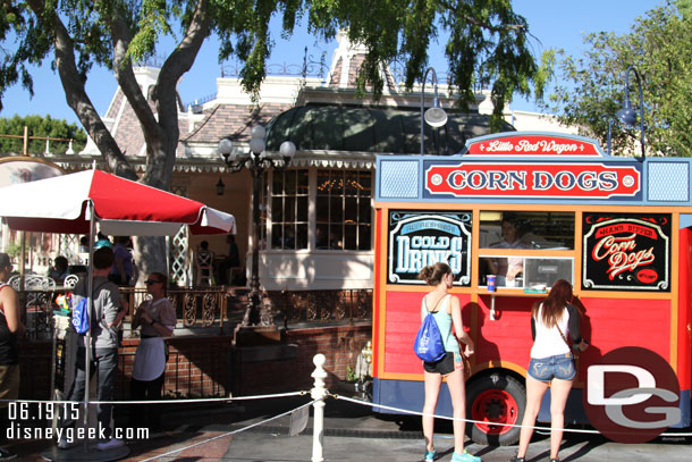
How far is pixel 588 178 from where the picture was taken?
7.27 metres

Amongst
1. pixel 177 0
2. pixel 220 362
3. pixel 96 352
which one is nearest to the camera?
pixel 96 352

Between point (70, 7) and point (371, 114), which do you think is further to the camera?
point (371, 114)

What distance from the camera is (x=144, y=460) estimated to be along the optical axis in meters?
6.54

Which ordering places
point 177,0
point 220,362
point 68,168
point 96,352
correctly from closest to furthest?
point 96,352, point 220,362, point 177,0, point 68,168

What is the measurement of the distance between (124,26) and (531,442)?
848 centimetres

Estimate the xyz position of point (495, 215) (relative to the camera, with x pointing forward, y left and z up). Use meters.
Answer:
(7.41, -1.55, 0.17)

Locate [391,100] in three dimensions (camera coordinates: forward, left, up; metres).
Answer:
(17.00, -1.10, 3.11)

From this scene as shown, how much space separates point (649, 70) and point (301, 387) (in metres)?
13.5

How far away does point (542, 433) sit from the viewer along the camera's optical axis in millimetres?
7672

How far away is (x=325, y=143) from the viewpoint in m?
15.3

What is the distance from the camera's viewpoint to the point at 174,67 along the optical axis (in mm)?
11008

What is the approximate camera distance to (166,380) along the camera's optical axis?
30.3 ft

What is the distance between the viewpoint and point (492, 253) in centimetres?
729

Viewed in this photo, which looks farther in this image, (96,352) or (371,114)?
(371,114)

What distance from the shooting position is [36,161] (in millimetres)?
9875

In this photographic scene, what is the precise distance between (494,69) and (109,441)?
9.84 m

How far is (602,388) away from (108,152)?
815cm

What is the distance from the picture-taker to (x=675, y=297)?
7.12m

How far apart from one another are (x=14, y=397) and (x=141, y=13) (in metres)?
6.17

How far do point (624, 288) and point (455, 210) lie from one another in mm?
1868

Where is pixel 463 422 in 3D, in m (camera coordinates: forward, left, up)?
(6.48, -1.07, -1.74)

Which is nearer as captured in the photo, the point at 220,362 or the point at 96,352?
the point at 96,352
